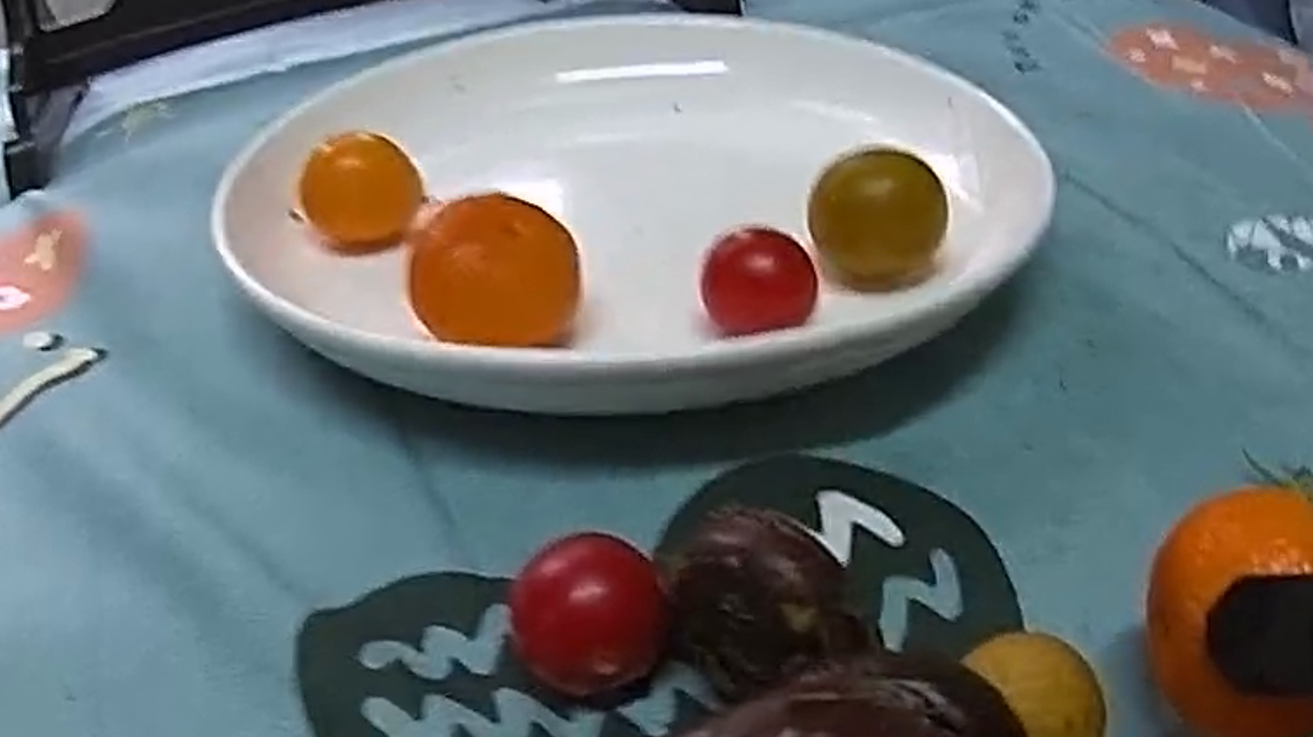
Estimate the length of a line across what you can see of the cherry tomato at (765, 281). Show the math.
True size ≈ 2.9 cm
Endpoints: (699, 281), (818, 281)
Size in pixels = 818 - 699 = 119 px
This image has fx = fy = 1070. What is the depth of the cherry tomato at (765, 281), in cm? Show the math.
Distance = focal length × true size / size in pixels = 1070 × 2.9 / 119 = 26.1 cm
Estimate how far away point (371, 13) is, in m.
0.518
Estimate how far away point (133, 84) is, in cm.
45.3
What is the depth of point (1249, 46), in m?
0.493
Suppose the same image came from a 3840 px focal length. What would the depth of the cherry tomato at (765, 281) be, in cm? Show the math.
Distance = focal length × true size / size in pixels = 3840 × 2.9 / 119 = 93.6 cm
